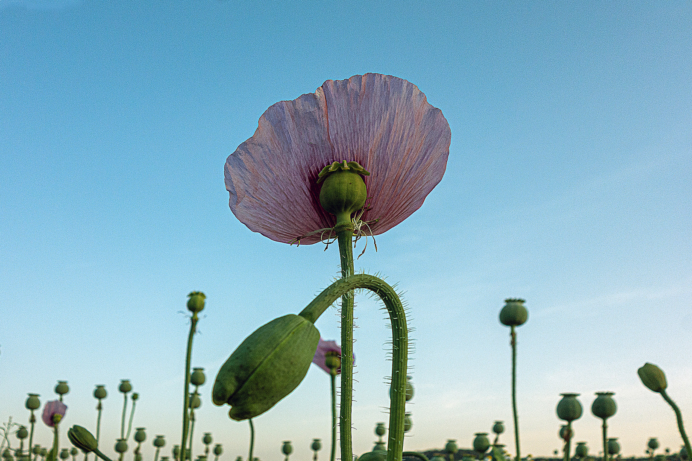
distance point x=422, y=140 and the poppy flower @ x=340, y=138 1.3 inches
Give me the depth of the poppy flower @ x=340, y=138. 9.9 inches
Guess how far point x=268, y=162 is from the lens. 10.3 inches
